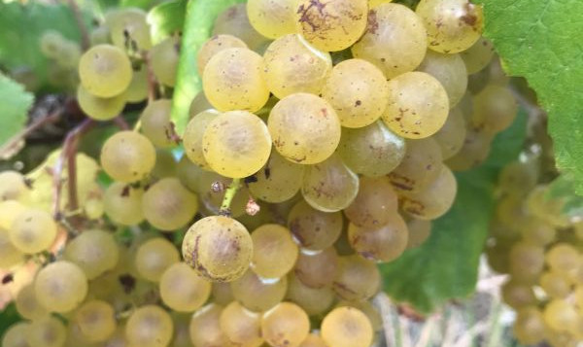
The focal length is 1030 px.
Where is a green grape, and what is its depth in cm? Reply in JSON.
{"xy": [304, 128], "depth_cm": 19.0}
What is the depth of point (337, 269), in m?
0.233
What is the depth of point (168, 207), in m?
0.235
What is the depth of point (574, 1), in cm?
20.5
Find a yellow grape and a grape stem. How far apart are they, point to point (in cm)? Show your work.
Yellow grape: pixel (416, 105), depth ≈ 20.0 cm
Grape stem: pixel (229, 196), depth ≈ 19.6 cm
Offset in the image plane ≈ 4.0 cm
Depth offset = 20.0 − 19.6 = 0.4 cm
Straight-line distance = √(offset in the image plane² + depth offset²) = √(4.0² + 0.4²) = 4.0 cm
